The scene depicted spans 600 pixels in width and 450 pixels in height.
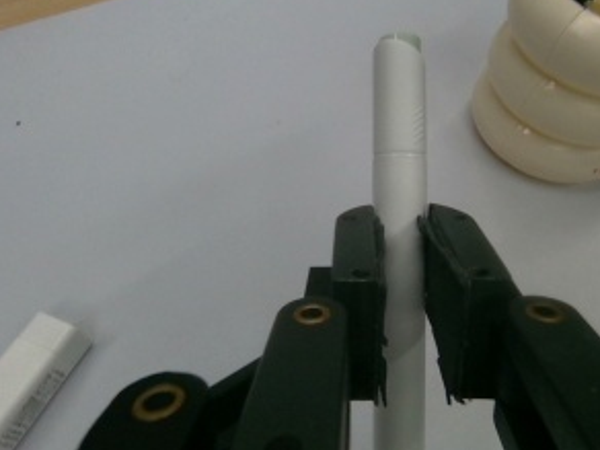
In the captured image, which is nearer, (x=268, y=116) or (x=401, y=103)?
(x=401, y=103)

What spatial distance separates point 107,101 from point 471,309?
11.17 inches

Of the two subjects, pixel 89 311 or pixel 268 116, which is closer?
pixel 89 311

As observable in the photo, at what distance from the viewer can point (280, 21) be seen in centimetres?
33.8

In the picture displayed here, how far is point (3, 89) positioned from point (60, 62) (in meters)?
0.038

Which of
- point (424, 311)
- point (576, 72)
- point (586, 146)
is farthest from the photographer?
point (586, 146)

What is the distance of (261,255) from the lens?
0.232 metres

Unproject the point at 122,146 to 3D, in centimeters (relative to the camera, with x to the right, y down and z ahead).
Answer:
(-10.3, -4.6, 27.4)

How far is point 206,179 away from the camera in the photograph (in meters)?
0.259

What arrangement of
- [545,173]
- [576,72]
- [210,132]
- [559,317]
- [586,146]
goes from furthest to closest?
[210,132] → [545,173] → [586,146] → [576,72] → [559,317]

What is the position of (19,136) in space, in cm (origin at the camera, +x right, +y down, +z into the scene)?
(-16.2, -5.2, 27.9)

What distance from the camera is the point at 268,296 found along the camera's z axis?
22.0 cm

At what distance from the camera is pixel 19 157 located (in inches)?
10.67

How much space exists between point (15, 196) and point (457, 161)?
0.248 metres

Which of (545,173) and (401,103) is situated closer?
(401,103)

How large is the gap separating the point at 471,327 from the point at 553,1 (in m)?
0.188

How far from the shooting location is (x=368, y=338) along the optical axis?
7.4cm

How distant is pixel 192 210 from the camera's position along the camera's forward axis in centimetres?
24.8

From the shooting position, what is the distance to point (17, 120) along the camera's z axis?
287 millimetres

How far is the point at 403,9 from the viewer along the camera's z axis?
348mm

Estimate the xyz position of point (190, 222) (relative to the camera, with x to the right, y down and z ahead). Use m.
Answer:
(-0.057, -0.001, 0.244)

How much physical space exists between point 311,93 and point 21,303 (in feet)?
0.648

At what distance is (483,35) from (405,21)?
6.2 cm
